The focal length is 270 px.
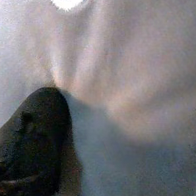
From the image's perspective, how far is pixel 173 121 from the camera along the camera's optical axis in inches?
3.06

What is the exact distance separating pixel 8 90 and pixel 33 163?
1.56 inches

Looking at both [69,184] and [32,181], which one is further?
[69,184]

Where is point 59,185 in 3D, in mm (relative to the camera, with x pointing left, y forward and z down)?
(12, 89, 28)

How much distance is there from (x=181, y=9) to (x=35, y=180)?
57mm

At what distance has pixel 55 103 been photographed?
8.6cm

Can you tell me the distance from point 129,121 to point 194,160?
0.02 metres

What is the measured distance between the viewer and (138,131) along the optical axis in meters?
0.08

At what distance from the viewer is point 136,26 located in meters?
0.07

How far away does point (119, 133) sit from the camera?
8.5cm

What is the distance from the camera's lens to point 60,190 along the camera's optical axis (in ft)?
0.30

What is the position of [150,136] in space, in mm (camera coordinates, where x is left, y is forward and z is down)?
(-16, 81, 12)

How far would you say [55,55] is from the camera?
8.9 centimetres

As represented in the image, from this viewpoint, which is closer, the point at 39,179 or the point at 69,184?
the point at 39,179

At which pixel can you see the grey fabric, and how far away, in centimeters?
(158, 27), 7.0 centimeters

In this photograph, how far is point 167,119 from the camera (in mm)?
78

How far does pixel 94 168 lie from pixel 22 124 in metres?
0.03
